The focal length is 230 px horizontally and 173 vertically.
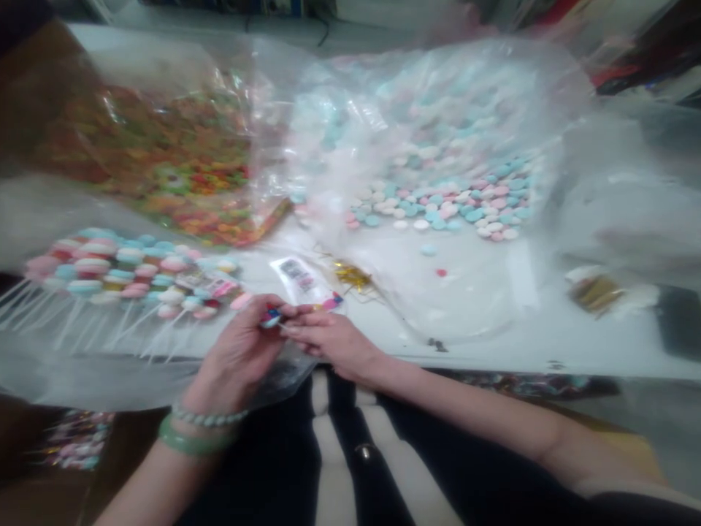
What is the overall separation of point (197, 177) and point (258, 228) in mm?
204

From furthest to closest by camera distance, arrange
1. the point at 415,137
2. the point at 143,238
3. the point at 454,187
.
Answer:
the point at 454,187, the point at 415,137, the point at 143,238

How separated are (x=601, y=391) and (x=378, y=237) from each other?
80.4 centimetres

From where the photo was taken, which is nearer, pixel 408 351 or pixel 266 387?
pixel 266 387

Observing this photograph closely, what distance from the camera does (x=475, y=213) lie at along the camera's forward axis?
0.49 metres

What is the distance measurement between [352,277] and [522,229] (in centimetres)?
35.9

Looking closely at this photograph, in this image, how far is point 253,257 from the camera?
1.294 ft

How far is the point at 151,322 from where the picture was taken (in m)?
0.33

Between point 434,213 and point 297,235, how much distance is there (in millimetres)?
281

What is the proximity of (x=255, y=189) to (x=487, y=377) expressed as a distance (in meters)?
0.76

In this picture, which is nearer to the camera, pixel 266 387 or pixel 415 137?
pixel 266 387

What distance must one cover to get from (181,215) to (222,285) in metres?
0.24

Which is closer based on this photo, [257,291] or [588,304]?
[257,291]

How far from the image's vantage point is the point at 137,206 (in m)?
0.38

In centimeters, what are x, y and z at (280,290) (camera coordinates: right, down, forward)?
(-11.7, 6.1, 37.9)

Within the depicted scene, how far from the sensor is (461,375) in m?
0.59

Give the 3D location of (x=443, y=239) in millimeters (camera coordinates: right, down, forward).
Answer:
(180, -61, 470)

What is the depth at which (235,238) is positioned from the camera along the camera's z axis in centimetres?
38.6

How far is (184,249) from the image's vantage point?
0.37 metres

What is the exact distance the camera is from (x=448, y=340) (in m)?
0.38

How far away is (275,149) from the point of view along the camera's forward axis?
416mm

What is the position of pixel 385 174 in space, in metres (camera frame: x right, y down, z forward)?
(0.065, -0.221, 0.449)

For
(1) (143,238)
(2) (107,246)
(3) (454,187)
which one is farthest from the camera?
(3) (454,187)
